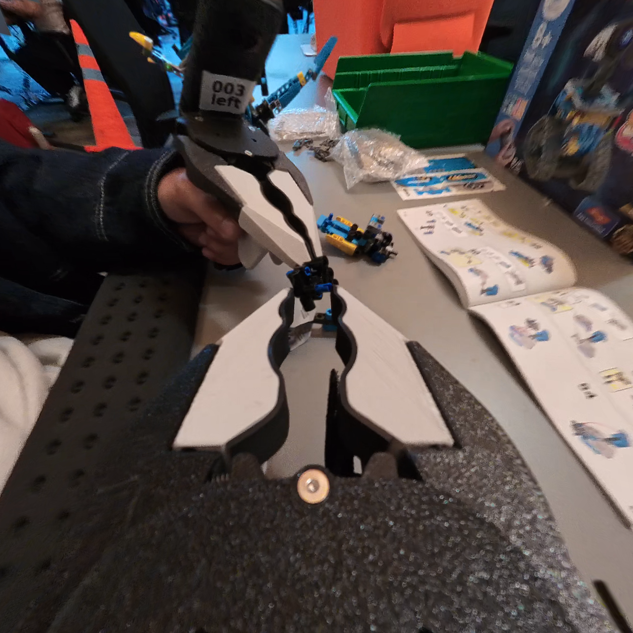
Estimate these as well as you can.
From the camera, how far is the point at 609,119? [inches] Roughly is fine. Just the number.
12
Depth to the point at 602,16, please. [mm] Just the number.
292
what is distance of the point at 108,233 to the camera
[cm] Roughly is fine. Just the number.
25
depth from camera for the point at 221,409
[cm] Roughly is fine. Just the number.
7
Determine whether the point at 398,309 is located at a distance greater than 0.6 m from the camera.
nope
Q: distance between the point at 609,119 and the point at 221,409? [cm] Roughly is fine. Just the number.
50
